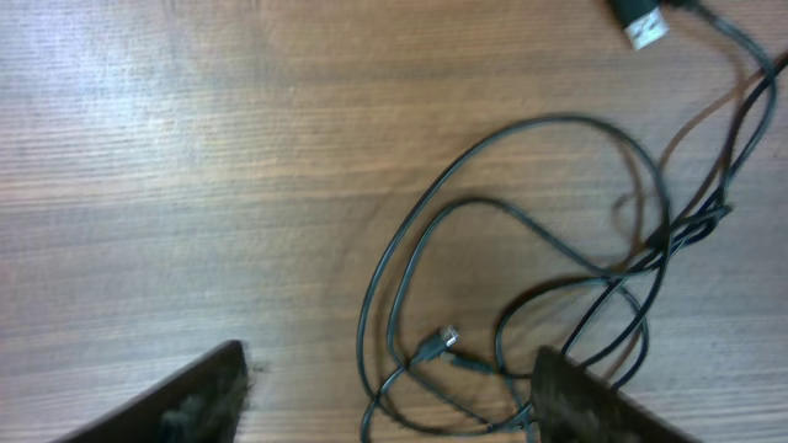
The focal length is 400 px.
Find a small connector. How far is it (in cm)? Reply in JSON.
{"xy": [441, 340], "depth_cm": 21.4}
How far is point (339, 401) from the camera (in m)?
0.223
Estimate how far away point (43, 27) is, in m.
0.171
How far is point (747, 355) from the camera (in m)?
0.229
